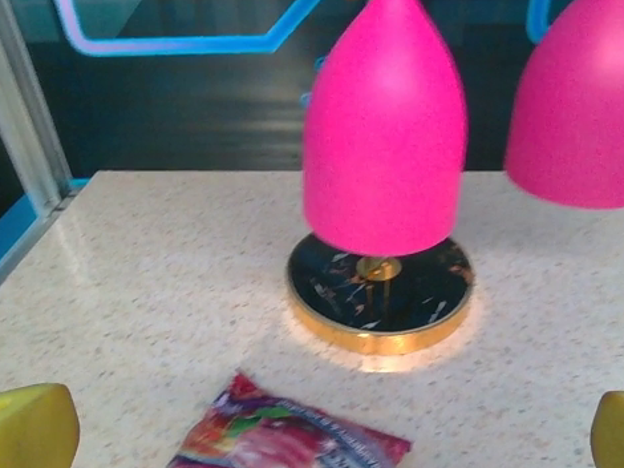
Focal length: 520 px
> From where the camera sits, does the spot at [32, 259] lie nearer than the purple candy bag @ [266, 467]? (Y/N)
N.
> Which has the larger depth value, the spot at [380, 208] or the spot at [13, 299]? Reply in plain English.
From the camera's viewpoint, the farther of the spot at [380, 208] and the spot at [13, 299] is the spot at [13, 299].
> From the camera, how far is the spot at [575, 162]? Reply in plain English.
The z-distance from the camera to the spot at [575, 162] is 26.6cm.
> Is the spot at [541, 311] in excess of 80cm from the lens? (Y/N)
N.
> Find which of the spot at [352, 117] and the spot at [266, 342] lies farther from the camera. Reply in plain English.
Of the spot at [352, 117] and the spot at [266, 342], the more distant from the viewpoint is the spot at [266, 342].
